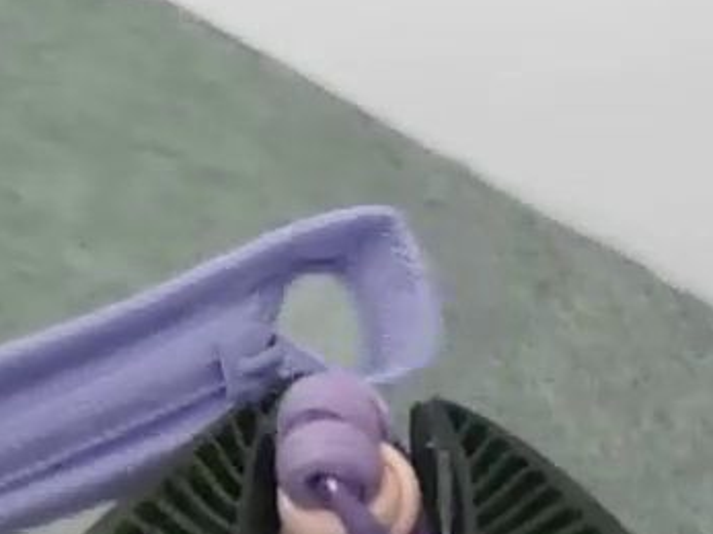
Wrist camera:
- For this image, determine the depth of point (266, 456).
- 11.8 cm
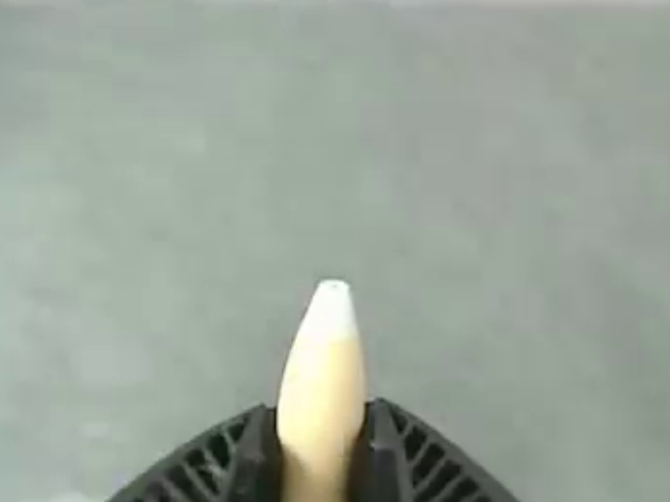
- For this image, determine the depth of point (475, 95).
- 47.0 cm
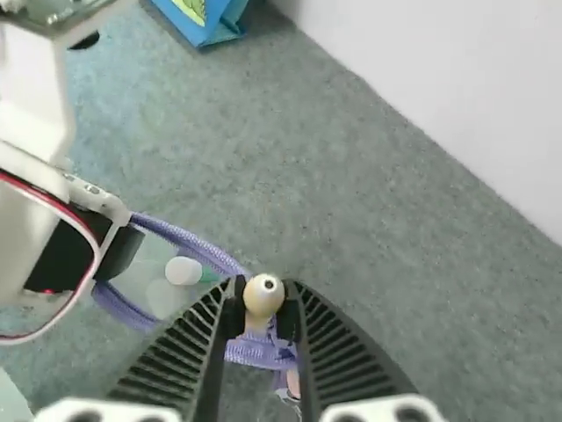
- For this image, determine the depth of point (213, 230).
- 37.4 cm
